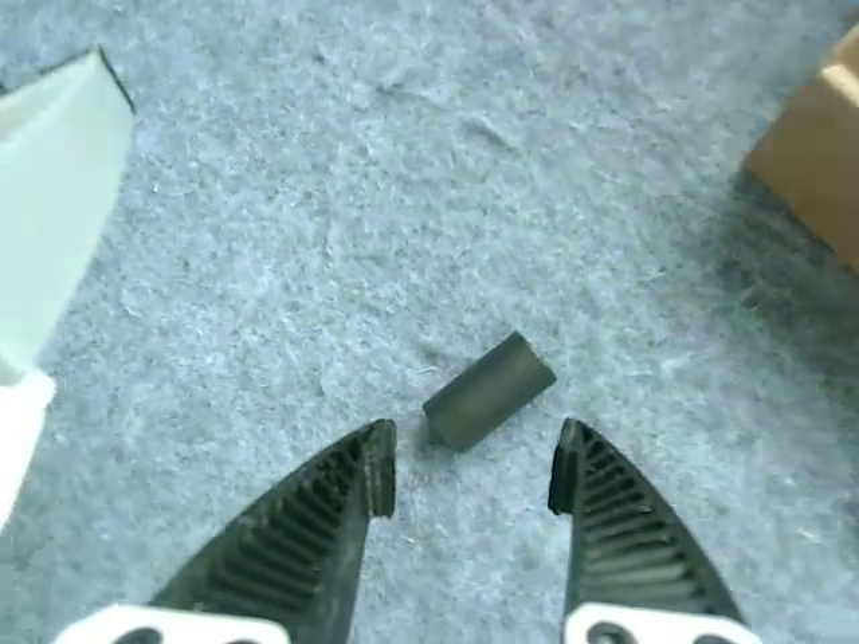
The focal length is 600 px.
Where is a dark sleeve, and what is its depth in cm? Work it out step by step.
Location: (490, 389)
Edges: (466, 370), (505, 420)
Size in pixels = sqrt((505 - 466)**2 + (420 - 370)**2) = 63 px
Real size ~ 1.7 cm
Distance = focal length * real size / size in pixels = 600 * 1.7 / 63 = 16.2 cm
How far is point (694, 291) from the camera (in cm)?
17.1
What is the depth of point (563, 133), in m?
0.185
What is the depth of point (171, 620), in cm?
7.0
